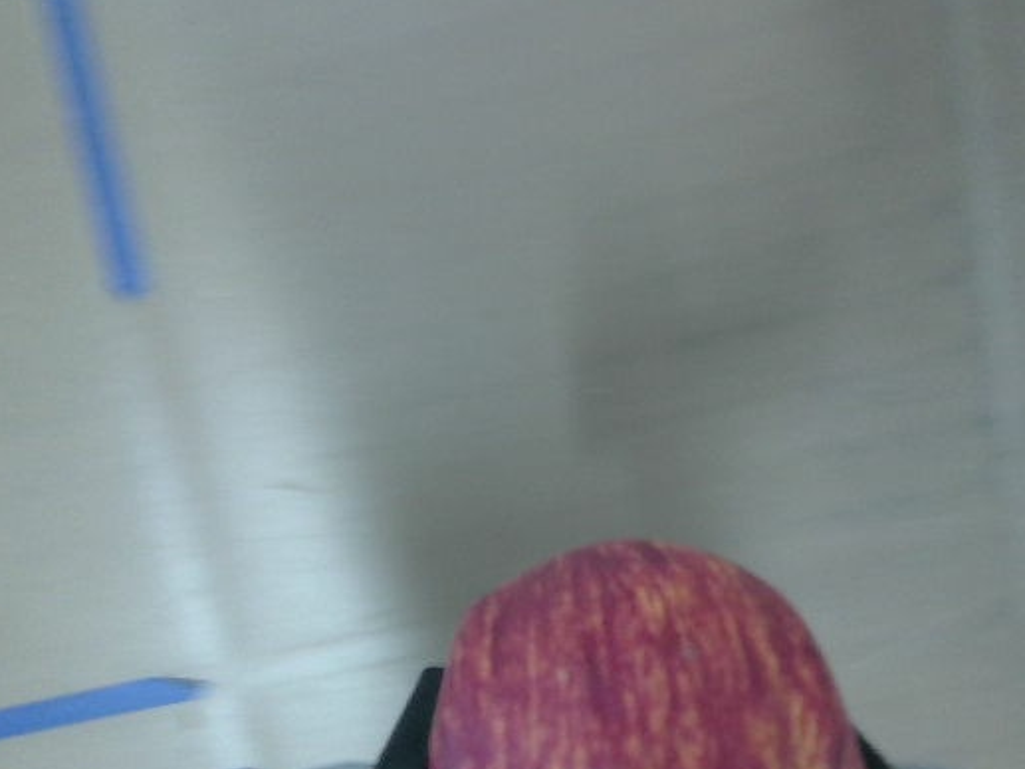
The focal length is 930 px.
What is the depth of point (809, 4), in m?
0.24
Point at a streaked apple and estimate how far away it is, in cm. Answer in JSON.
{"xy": [643, 736], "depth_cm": 10.5}
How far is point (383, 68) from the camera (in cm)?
25.4
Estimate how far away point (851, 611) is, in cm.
27.5
